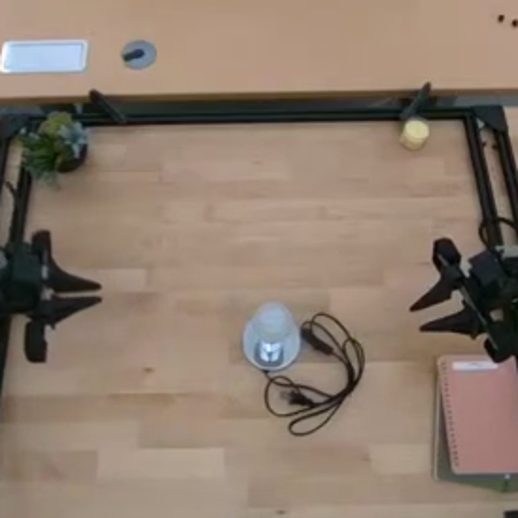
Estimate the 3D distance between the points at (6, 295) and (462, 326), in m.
0.63
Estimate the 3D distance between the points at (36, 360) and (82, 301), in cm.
9.7
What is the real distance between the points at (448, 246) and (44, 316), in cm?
58.3
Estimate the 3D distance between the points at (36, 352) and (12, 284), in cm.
9.6
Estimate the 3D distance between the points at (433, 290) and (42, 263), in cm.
57.0
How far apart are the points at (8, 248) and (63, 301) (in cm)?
10.5
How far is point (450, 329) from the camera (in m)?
0.85
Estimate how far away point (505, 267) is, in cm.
85.0
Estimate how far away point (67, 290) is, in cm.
88.6
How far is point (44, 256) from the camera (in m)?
0.89
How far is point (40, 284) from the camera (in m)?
0.85
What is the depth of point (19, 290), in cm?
79.3
